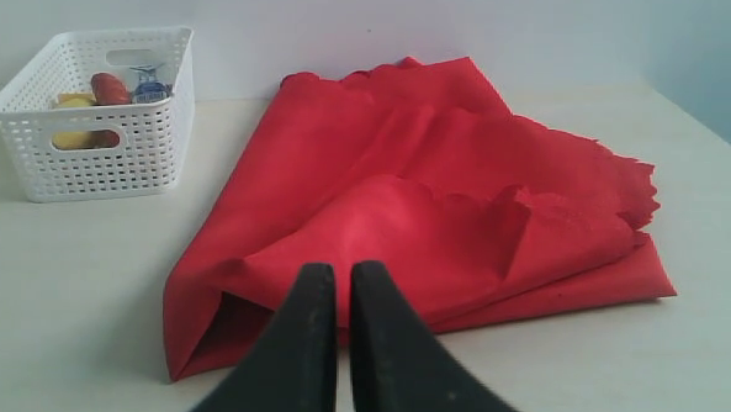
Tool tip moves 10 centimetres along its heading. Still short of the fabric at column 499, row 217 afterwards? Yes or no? yes
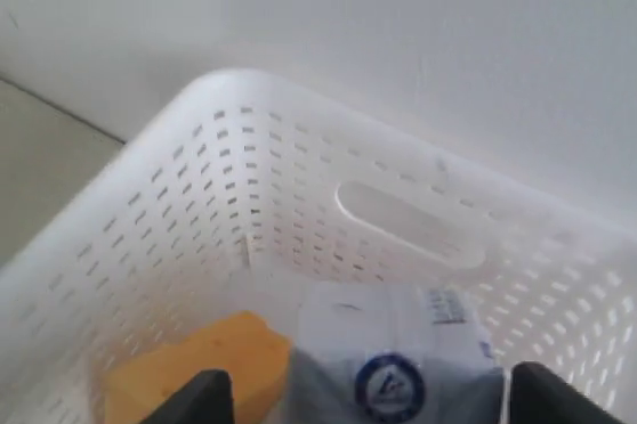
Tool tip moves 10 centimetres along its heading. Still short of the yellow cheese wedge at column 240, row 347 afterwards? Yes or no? no
